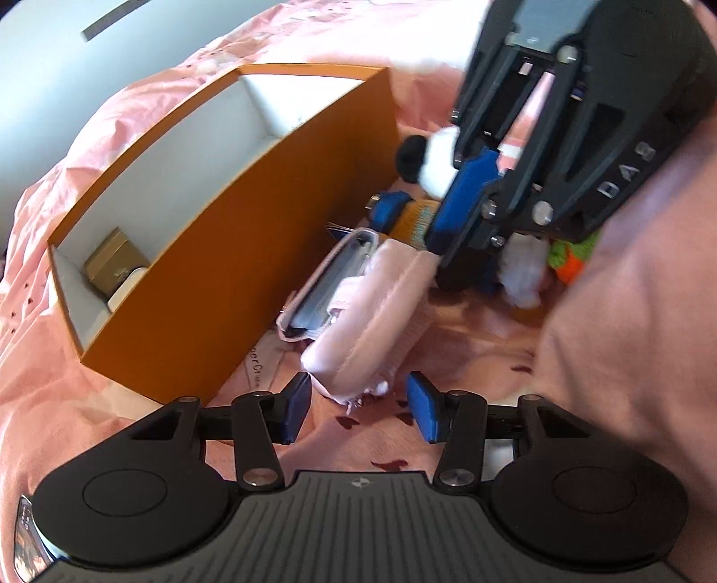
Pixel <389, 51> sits 289 mm from the camera.
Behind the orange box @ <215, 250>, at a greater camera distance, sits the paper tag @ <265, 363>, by 56 mm.
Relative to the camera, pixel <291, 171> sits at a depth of 196 mm.
